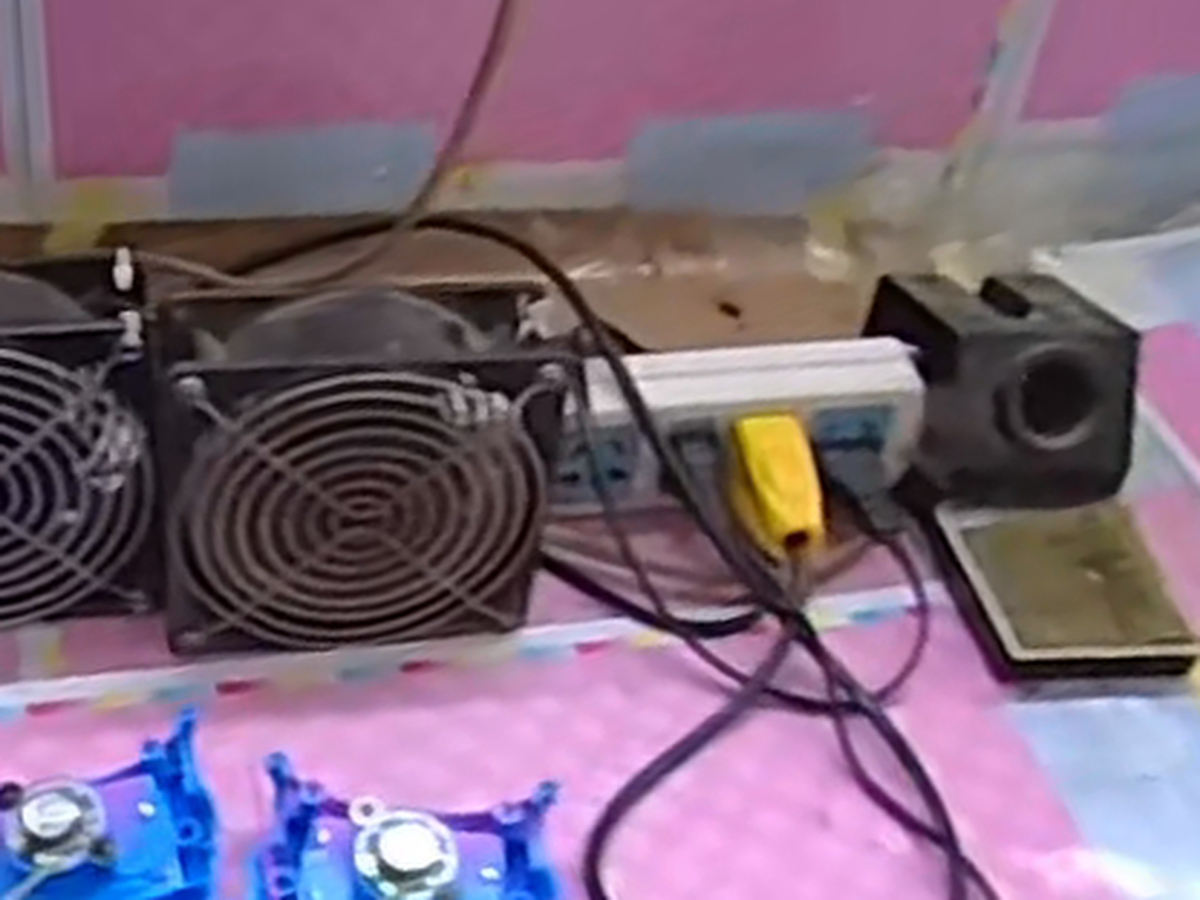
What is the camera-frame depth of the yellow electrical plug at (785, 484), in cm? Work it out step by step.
Opposite edges: (764, 413), (788, 556)
Real span parallel to the image plane ≈ 4.9 cm
Span in pixels = √((788 − 764)² + (556 − 413)²) = 145 px
Focal length ≈ 1700 px
Distance from the camera = focal length × real span / span in pixels = 1700 × 4.9 / 145 = 57.4 cm
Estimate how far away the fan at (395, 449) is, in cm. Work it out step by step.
Opposite edges: (164, 468), (550, 468)
Real span parallel to the image plane ≈ 12.2 cm
Span in pixels = 550 − 164 = 386 px
Distance from the camera = focal length × real span / span in pixels = 1700 × 12.2 / 386 = 53.7 cm
